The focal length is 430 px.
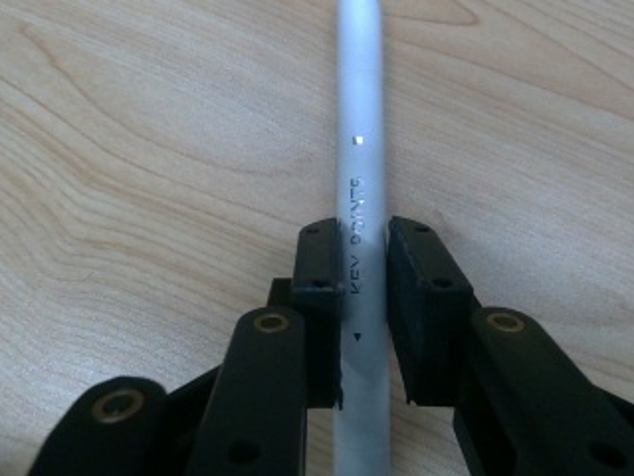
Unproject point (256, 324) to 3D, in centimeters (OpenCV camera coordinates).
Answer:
(-1.0, 1.4, 7.2)

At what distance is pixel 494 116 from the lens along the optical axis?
12.0cm

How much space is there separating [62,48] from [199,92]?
0.045 meters

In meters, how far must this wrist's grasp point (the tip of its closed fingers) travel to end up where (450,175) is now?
0.036

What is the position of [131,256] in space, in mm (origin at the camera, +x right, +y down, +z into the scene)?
(-49, 5, 115)

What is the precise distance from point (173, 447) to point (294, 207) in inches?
2.69

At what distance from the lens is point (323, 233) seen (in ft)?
0.292

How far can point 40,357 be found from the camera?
0.111 m

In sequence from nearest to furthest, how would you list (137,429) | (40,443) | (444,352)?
(137,429) < (444,352) < (40,443)

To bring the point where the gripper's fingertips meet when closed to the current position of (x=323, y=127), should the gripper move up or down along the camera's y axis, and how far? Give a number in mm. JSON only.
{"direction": "up", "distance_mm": 37}

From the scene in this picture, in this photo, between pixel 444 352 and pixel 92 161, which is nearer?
pixel 444 352

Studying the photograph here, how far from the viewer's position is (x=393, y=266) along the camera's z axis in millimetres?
90

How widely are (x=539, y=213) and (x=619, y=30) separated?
0.062 metres

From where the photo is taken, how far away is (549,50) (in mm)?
124

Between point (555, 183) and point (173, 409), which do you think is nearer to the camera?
point (173, 409)

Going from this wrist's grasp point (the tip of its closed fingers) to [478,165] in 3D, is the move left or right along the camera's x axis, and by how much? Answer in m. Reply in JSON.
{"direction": "right", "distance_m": 0.035}

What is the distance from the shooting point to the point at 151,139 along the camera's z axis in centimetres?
12.2

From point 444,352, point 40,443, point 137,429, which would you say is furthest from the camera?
point 40,443

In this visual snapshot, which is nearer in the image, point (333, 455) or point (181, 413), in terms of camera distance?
point (181, 413)

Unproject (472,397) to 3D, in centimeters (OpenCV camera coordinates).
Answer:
(2.6, 2.7, 7.2)

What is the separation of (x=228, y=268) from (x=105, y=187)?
0.042 meters

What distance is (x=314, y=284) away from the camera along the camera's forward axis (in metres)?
0.075

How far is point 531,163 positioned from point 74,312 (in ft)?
0.423

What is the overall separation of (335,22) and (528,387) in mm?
112

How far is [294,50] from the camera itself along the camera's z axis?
0.126 m

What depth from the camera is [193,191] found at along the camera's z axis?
11.8cm

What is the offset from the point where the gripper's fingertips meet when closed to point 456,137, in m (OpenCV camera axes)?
(0.029, -0.034, 0.007)
